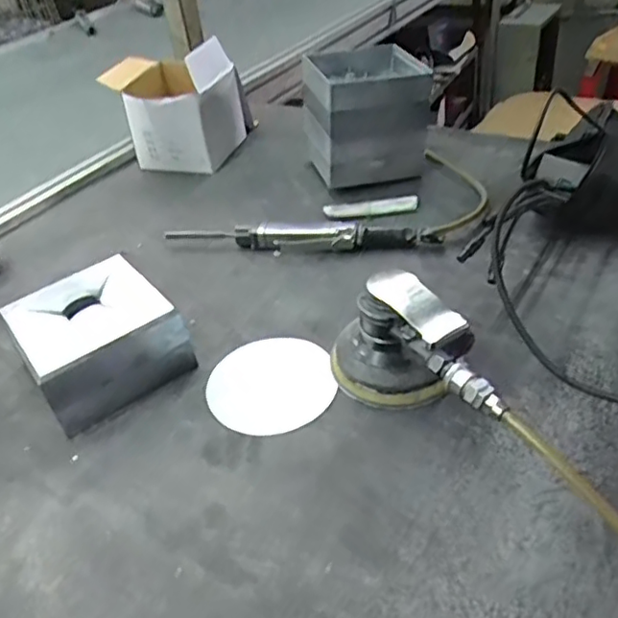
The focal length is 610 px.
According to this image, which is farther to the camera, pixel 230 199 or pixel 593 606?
pixel 230 199

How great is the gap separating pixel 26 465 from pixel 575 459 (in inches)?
17.11

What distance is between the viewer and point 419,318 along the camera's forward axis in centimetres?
46.5

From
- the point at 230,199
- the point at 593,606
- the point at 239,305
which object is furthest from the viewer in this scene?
the point at 230,199

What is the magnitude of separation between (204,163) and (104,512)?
0.577 metres

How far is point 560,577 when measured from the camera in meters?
0.384

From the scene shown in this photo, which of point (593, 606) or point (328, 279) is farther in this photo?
point (328, 279)

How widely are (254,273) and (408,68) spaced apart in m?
0.379

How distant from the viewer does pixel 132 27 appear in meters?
1.702

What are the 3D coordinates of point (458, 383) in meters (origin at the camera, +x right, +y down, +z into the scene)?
(0.107, 0.053, 0.437)

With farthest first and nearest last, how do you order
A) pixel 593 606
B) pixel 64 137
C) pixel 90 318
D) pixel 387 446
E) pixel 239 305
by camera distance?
pixel 64 137
pixel 239 305
pixel 90 318
pixel 387 446
pixel 593 606

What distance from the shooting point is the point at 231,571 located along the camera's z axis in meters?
0.412

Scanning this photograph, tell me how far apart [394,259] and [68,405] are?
366 millimetres

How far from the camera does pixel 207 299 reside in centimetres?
65.9

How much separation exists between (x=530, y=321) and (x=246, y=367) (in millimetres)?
270

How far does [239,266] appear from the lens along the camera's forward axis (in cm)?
71.1

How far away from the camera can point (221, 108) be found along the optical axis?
2.941 ft

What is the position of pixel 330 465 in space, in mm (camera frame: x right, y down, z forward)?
(17, 122, 471)

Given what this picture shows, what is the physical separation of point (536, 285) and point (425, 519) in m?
0.298

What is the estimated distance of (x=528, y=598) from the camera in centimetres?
37.3

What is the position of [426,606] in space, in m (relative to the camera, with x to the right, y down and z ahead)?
(0.073, 0.184, 0.376)

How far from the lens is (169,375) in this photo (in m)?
0.563

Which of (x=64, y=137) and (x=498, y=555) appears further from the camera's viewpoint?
(x=64, y=137)
